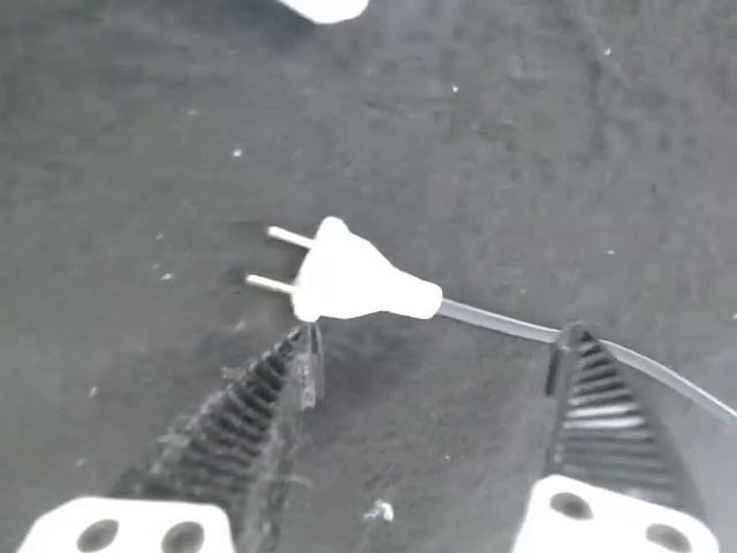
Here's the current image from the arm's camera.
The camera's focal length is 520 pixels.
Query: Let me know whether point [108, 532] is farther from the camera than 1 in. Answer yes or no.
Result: Yes
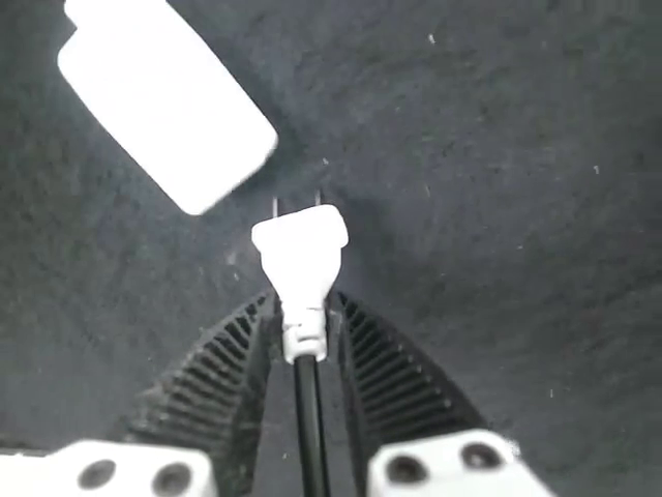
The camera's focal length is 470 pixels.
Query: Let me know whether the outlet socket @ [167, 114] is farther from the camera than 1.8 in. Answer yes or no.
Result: Yes
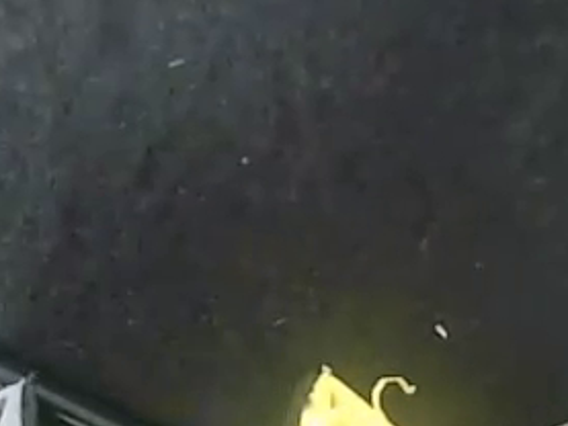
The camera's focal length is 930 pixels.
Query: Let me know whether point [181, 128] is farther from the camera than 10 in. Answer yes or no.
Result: No
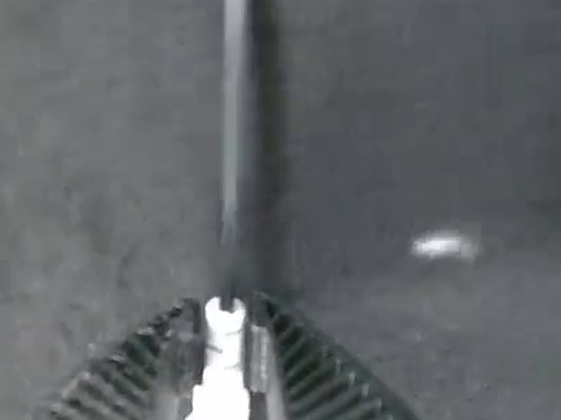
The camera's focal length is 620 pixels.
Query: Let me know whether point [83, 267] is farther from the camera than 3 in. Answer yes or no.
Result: Yes
